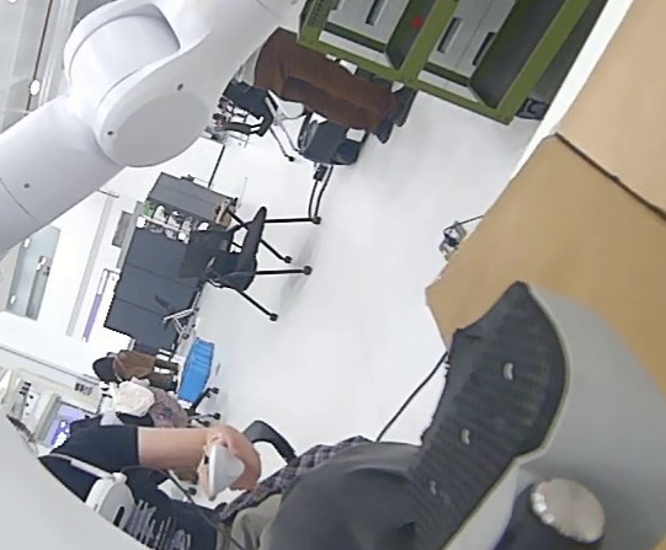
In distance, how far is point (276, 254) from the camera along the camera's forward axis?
4.165 m

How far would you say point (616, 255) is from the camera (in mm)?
274

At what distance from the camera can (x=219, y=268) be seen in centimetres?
405.9

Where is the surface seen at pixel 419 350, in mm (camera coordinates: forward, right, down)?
(2115, 265, 267)

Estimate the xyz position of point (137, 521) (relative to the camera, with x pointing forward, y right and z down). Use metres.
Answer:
(1.019, -0.358, 0.461)

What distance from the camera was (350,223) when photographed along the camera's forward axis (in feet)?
11.086

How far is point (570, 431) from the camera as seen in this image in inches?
3.31

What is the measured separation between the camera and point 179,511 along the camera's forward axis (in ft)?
3.514

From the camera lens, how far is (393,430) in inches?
81.14

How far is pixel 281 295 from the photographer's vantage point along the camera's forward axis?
4.085 m

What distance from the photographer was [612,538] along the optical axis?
0.084 meters

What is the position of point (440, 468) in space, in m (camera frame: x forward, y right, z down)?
(0.102, 0.016, 0.032)

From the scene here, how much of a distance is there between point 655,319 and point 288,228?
404.5 cm
